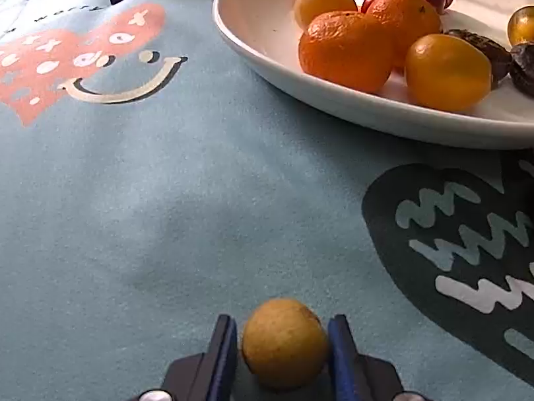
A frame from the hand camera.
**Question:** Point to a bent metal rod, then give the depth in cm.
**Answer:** Bent metal rod not found.

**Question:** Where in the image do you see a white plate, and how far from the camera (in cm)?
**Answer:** (260, 22), 24.0cm

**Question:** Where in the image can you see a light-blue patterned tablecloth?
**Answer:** (49, 226)

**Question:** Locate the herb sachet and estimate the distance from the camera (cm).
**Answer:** Not in frame.

